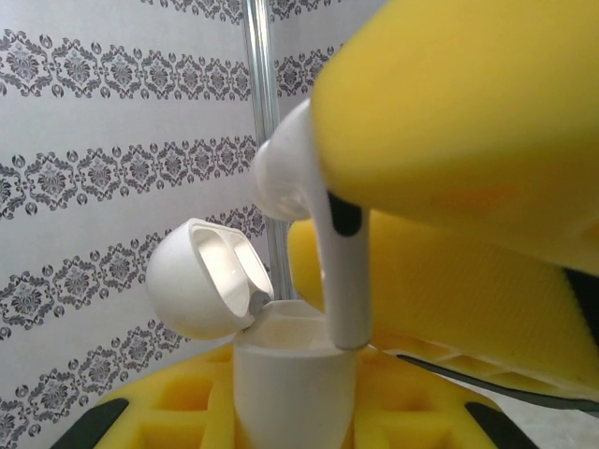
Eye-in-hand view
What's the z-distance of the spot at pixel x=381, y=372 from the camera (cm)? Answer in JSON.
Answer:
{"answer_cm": 7.0}
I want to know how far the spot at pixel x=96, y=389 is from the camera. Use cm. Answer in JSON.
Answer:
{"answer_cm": 51.1}
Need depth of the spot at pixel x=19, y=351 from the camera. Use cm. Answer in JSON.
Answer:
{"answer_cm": 43.2}
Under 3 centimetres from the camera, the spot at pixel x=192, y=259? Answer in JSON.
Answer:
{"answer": false}
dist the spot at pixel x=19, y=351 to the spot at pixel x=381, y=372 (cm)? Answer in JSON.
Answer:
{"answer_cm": 51.2}
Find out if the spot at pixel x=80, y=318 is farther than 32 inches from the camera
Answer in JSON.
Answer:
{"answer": false}
